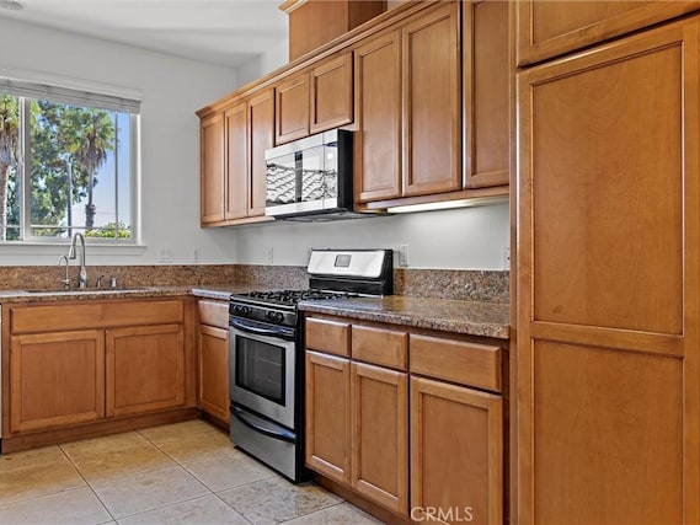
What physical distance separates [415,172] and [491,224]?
0.45 m

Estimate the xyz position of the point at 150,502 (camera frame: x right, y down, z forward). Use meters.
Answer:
(-0.92, 1.10, 2.59)

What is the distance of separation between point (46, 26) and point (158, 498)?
321 centimetres

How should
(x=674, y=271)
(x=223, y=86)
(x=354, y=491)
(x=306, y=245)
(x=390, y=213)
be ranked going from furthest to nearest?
(x=223, y=86) > (x=306, y=245) > (x=390, y=213) > (x=354, y=491) > (x=674, y=271)

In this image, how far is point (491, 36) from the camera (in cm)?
225

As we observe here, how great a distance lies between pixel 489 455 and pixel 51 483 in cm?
222

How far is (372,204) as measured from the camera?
9.46 feet

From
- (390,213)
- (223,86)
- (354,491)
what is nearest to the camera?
(354,491)

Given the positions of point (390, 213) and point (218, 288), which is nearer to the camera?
point (390, 213)

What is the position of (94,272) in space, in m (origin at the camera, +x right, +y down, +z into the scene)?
(-1.86, 0.07, 4.08)

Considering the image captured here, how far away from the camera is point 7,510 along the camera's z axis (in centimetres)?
251

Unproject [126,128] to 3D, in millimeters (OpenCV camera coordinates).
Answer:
(-1716, -1027, 4306)

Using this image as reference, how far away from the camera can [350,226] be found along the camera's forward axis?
355cm

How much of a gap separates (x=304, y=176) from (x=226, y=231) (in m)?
1.73

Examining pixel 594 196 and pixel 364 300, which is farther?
pixel 364 300

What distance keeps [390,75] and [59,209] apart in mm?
2680

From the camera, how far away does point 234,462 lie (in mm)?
3082

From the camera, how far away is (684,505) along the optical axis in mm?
1413

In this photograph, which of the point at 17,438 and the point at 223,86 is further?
the point at 223,86

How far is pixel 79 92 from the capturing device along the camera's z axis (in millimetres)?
4049

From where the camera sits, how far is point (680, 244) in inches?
55.5

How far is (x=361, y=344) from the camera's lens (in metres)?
2.40

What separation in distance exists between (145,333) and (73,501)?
1.26 metres
